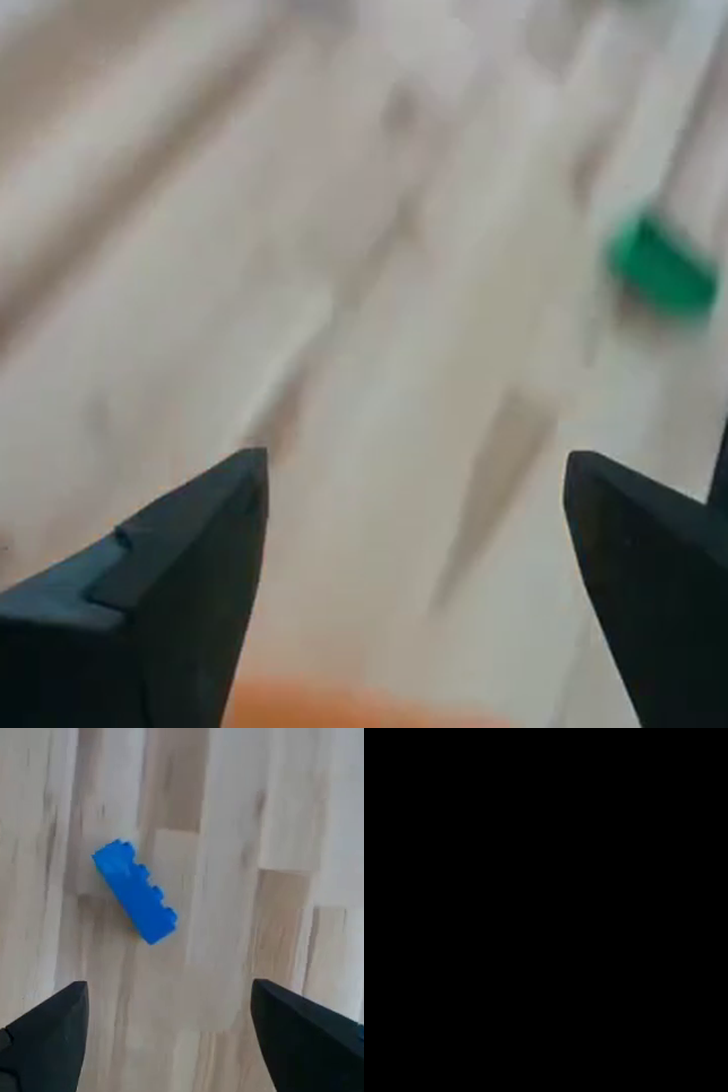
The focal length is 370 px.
The left/right displacement of the blue block at [135, 892] relative to the tool tip is 0.5 inches left.
The range from the camera to the blue block at [135, 892] is 8.8 inches.
